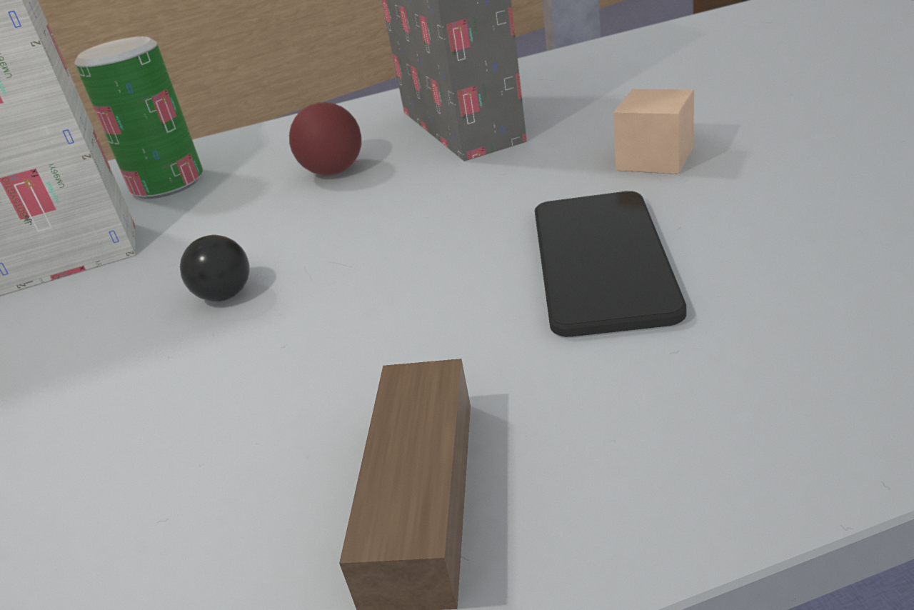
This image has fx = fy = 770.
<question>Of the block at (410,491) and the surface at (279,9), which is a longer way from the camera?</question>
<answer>the surface at (279,9)</answer>
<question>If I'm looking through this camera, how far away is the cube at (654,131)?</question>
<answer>around 53.9 centimetres</answer>
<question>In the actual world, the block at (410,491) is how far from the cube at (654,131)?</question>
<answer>around 34.8 centimetres</answer>
